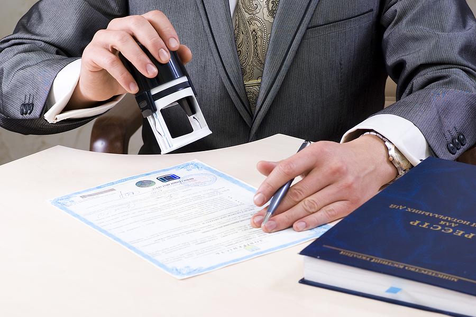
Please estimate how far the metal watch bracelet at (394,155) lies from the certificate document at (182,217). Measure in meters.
My estimate is 0.266 m.
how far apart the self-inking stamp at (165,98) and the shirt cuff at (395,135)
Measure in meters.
Close to 0.274 m.
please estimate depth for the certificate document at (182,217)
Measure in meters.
About 0.853 m.
